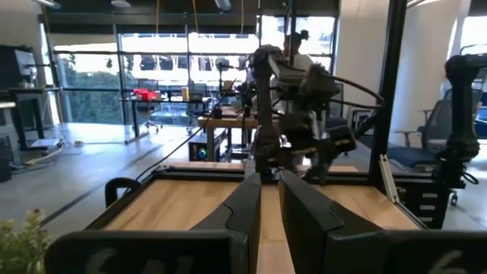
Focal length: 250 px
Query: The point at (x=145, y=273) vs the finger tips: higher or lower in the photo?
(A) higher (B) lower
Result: (B)
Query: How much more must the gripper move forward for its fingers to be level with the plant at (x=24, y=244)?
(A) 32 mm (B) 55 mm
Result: (B)
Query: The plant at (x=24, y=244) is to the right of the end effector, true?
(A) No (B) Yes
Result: (A)
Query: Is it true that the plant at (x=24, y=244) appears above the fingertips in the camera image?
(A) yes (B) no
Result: (B)
